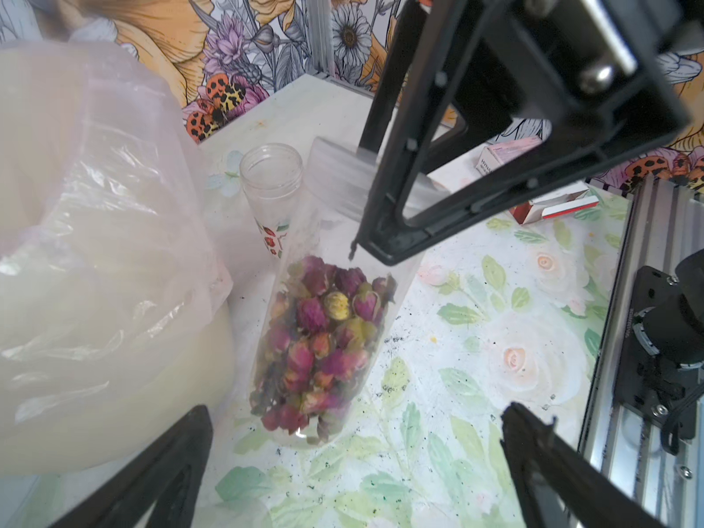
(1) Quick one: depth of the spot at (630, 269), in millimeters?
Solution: 409 mm
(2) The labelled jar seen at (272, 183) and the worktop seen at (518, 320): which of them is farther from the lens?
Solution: The worktop
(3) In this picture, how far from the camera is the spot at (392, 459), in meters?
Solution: 0.302 m
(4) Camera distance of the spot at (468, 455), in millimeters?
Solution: 301 mm
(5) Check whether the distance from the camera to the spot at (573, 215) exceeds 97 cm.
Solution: No
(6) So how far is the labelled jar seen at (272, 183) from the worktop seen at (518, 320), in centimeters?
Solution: 33.5 cm
